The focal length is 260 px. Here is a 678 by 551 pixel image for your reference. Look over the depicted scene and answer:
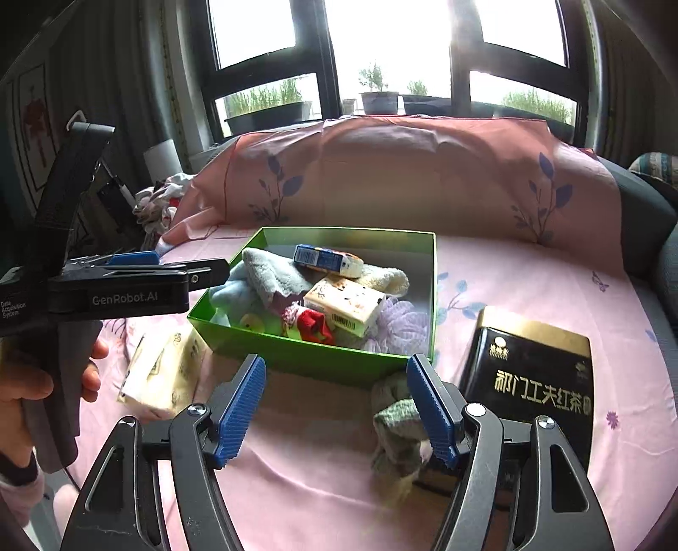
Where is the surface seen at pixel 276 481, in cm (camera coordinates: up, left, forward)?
(-17.6, 5.6, 18.9)

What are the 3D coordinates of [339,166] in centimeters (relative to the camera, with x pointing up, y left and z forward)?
(25.7, -0.4, 50.2)

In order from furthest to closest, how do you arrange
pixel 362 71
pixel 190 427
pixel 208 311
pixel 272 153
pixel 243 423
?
1. pixel 362 71
2. pixel 272 153
3. pixel 208 311
4. pixel 243 423
5. pixel 190 427

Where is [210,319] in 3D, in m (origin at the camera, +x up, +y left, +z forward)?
(-0.038, 0.164, 0.311)

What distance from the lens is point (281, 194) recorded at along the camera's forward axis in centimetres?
56.8

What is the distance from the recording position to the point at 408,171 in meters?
0.47

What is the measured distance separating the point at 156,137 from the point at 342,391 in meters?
1.44

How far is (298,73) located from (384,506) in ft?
4.51

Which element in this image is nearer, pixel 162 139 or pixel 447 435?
pixel 447 435

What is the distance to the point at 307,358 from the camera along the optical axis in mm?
244

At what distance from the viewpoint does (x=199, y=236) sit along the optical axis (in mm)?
566

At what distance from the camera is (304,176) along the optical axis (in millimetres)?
530

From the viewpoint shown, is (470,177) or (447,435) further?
(470,177)

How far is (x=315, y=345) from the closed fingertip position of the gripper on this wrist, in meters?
0.10

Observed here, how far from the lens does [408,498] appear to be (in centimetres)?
16.6

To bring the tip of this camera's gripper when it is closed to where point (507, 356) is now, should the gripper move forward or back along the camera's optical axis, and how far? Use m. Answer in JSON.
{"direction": "forward", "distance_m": 0.031}

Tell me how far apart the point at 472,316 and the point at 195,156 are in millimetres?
1421

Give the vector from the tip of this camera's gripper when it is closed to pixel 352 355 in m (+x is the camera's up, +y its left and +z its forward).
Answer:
(-0.019, -0.012, 0.087)

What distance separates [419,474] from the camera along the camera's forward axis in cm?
16.1

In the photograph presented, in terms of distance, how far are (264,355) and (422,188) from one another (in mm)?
416

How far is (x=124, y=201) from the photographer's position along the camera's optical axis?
934 mm

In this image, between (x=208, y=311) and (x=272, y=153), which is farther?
(x=272, y=153)

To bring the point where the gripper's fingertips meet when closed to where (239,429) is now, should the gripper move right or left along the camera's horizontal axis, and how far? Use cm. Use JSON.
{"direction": "left", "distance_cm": 3.6}

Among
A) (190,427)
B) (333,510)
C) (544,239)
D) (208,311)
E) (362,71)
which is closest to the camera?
(190,427)

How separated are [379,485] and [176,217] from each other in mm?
722

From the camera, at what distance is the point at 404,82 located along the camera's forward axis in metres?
0.88

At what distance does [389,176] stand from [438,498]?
1.702 ft
